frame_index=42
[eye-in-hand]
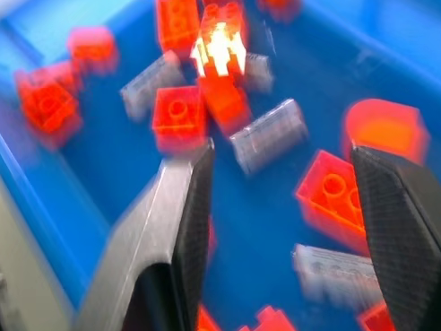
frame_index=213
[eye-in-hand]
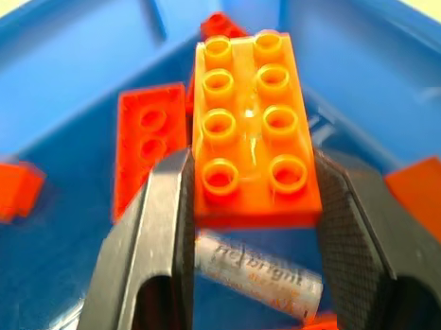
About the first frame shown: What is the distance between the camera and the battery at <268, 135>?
I'd say 197 mm.
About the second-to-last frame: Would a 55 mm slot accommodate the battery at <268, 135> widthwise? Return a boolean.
true
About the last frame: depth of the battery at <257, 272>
It's roughly 126 mm from the lens.
